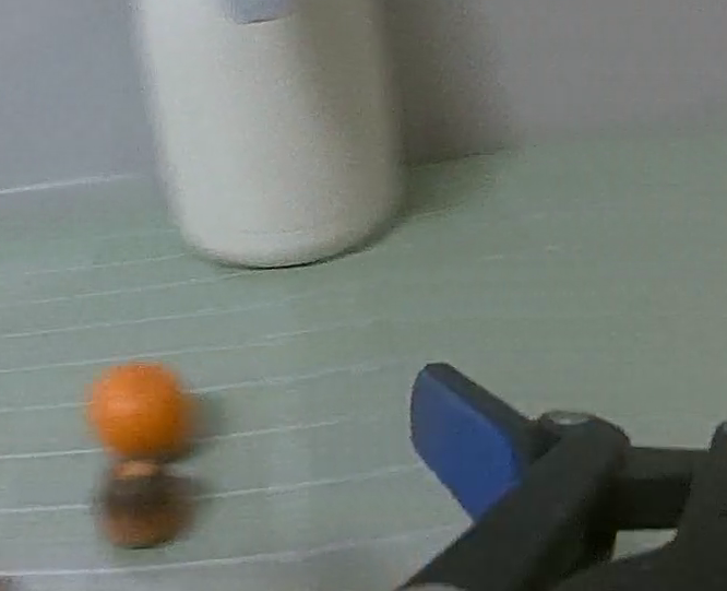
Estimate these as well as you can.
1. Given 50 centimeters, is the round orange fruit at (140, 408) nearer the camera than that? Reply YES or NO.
YES
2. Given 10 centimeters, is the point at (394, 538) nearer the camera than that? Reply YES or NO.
NO
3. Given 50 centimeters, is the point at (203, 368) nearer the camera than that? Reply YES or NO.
YES
